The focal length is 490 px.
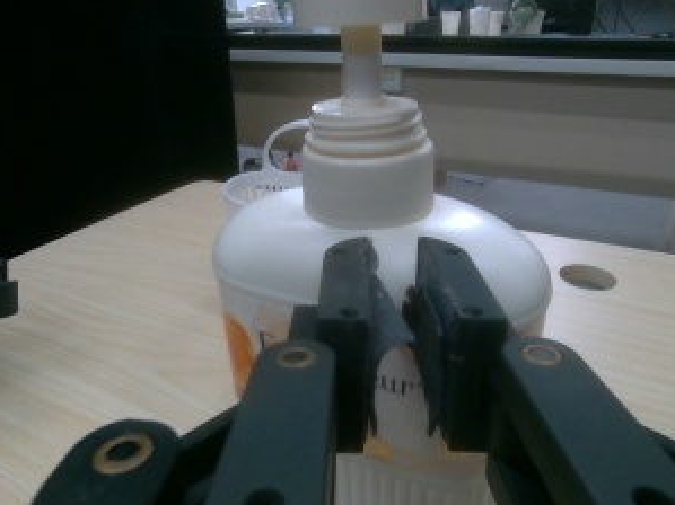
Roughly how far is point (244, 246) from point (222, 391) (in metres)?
0.228

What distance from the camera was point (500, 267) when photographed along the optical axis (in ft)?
0.350

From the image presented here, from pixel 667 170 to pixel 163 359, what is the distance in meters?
1.614

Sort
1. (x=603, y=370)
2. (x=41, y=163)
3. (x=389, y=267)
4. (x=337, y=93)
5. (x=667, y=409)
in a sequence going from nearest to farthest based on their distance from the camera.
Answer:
(x=389, y=267)
(x=667, y=409)
(x=603, y=370)
(x=41, y=163)
(x=337, y=93)

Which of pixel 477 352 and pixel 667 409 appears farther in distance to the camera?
pixel 667 409

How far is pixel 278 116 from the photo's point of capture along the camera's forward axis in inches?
76.87

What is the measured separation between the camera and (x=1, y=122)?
0.915 meters

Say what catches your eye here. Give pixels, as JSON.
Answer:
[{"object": "bottle", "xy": [378, 246]}]

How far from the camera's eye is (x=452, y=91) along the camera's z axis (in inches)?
64.41

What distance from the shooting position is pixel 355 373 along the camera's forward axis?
75 mm

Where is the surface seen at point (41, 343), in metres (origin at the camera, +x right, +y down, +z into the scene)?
(-0.230, 0.071, 0.386)

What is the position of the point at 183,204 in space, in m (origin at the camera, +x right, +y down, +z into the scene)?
(-0.201, -0.064, 0.647)

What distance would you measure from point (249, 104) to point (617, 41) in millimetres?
1382

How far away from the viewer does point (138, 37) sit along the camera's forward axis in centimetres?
112.2

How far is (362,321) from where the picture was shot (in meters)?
0.074

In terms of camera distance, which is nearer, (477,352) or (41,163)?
(477,352)

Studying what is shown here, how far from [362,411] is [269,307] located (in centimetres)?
5.8

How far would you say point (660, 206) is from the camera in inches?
89.34
